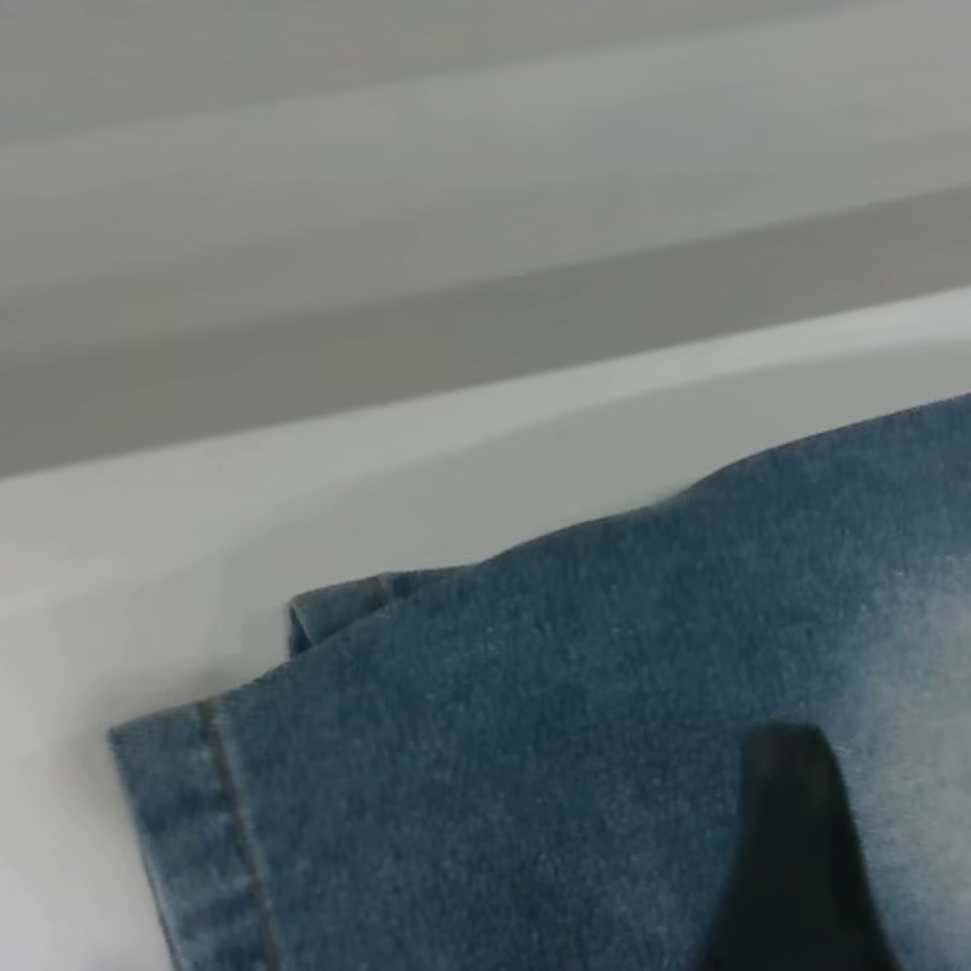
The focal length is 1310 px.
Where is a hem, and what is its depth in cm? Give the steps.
Location: (211, 858)
Opposite edges: (151, 883), (252, 861)
Apparent size = sqrt((252 - 151)^2 + (883 - 861)^2) = 103 px
Real size: about 2.0 cm
Depth = focal length * real size / apparent size = 1310 * 2.0 / 103 = 25.4 cm
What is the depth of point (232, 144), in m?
0.292
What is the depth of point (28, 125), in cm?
28.0
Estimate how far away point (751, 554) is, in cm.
27.0
